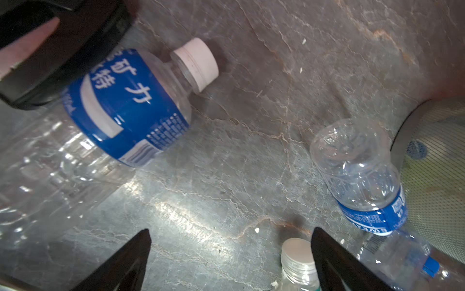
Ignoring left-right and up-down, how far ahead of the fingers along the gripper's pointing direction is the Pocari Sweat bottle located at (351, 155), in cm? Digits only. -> 6.0
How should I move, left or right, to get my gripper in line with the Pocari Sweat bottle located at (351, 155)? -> right
